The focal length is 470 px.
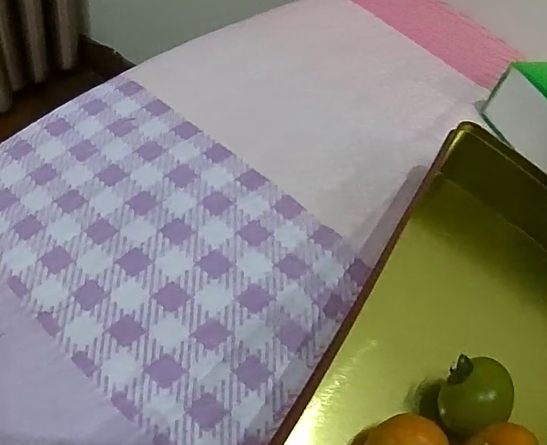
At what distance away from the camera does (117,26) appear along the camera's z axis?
0.939 meters

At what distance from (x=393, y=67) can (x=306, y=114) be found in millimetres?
117

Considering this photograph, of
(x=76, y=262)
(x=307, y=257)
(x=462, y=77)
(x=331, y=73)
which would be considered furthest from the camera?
(x=462, y=77)

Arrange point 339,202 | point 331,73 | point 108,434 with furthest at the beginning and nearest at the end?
1. point 331,73
2. point 339,202
3. point 108,434

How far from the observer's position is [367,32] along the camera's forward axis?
0.393m

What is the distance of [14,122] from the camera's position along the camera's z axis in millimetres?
949

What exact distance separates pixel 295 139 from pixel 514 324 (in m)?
0.167

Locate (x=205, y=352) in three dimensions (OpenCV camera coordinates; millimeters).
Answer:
(-29, 55, 194)

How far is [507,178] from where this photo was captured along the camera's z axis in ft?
0.866

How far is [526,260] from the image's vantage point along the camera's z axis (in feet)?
0.880

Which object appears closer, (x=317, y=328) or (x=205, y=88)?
(x=317, y=328)

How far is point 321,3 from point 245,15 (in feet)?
1.129

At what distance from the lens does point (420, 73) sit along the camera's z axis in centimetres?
37.0

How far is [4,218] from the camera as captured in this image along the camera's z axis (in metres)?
0.210

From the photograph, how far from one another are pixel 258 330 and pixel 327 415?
0.160 ft

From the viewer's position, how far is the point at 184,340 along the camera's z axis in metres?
0.195

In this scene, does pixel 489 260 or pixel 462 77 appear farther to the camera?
pixel 462 77

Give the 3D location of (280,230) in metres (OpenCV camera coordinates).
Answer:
(0.004, 0.004, 0.239)

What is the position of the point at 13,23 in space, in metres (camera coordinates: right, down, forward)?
(-0.541, -0.461, 0.841)

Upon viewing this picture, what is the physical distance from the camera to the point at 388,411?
0.194 m

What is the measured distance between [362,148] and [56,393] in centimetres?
22.2

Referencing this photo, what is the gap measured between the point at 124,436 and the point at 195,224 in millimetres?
108

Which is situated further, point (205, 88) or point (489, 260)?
point (205, 88)
